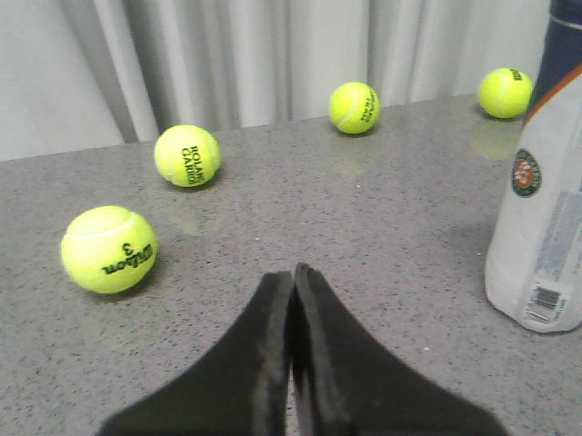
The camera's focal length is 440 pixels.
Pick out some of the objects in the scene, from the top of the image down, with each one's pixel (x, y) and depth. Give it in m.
- yellow tennis ball: [504, 93]; 0.581 m
- yellow tennis ball: [355, 106]; 0.547 m
- yellow tennis ball: [185, 155]; 0.453 m
- yellow tennis ball: [108, 249]; 0.321 m
- white cylindrical can: [534, 272]; 0.286 m

